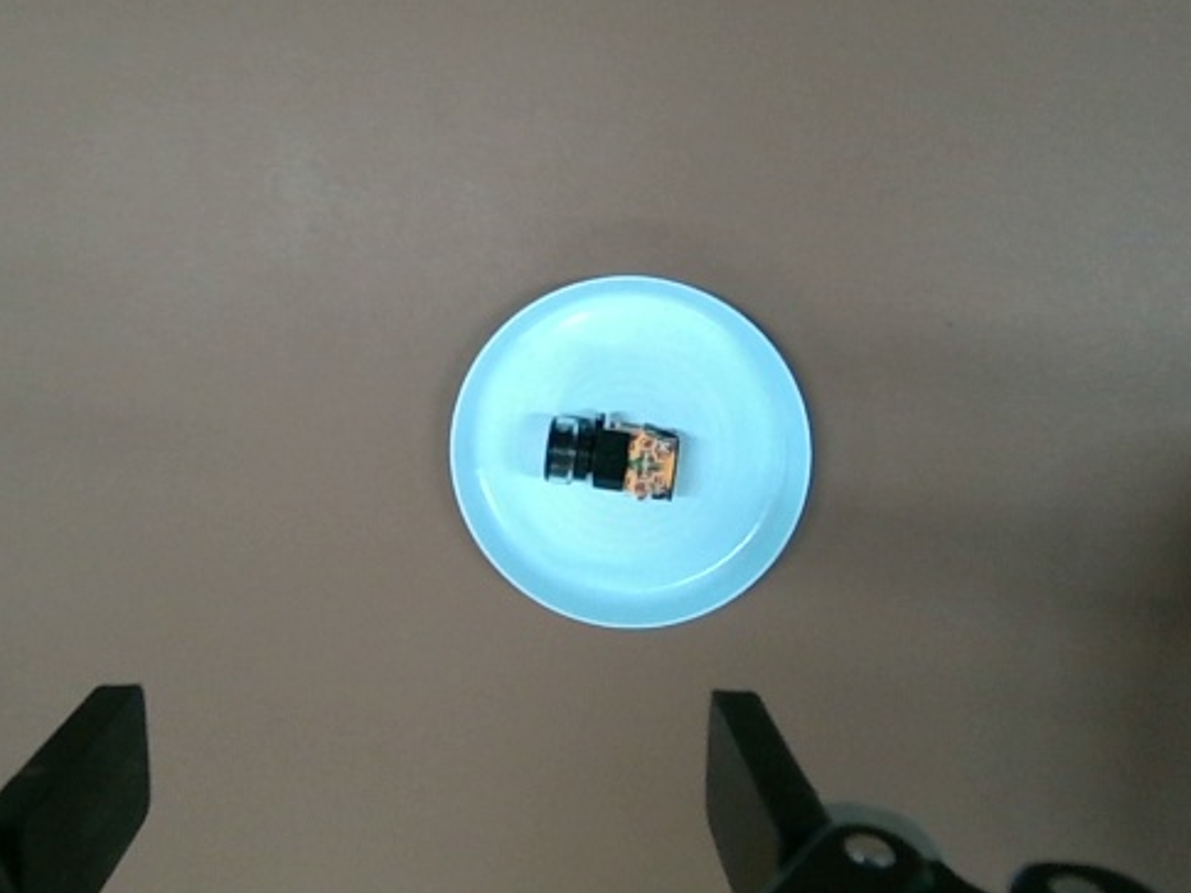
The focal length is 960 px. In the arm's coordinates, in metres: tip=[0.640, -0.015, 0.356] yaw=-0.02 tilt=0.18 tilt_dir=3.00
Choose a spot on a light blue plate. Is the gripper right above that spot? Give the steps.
Light blue plate: pixel (641, 348)
Going straight down, the gripper lands at: (579, 460)
Error right in the picture: about 0.031 m
Error up in the picture: about 0.056 m
Picture right, in the arm's axes = (cos(yaw), sin(yaw)) = (cos(-0.02), sin(-0.02)) = (1.000, -0.020)
Picture up, in the arm's axes = (-sin(yaw), cos(yaw)) = (0.020, 1.000)
Move = error right * picture right + error up * picture up = 0.031 * (1.000, -0.020) + 0.056 * (0.020, 1.000) = (0.032, 0.055) m
Goal = tip + move = (0.640, -0.015) + (0.032, 0.055) = (0.672, 0.040) m
Distance to move = sqrt(0.032^2 + 0.055^2) = 0.064 m
Lined up (within 0.02 m)? 0.064 >= 0.02, so no
